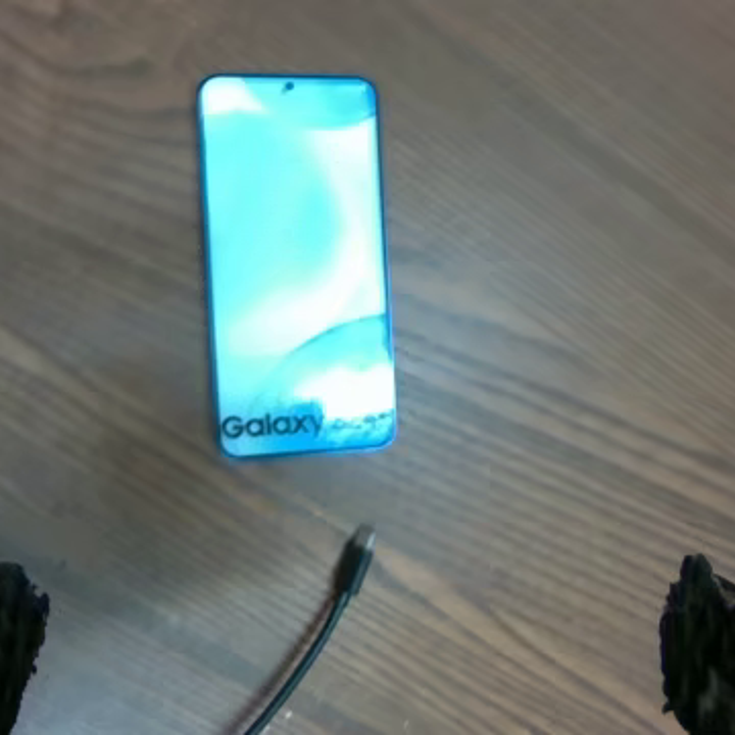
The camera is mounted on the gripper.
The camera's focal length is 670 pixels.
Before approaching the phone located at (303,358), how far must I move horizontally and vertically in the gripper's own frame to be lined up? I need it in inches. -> 0.9 inches to the left, then 1.8 inches down
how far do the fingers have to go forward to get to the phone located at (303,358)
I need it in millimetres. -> 182 millimetres
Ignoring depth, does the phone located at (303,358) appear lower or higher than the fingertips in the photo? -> higher
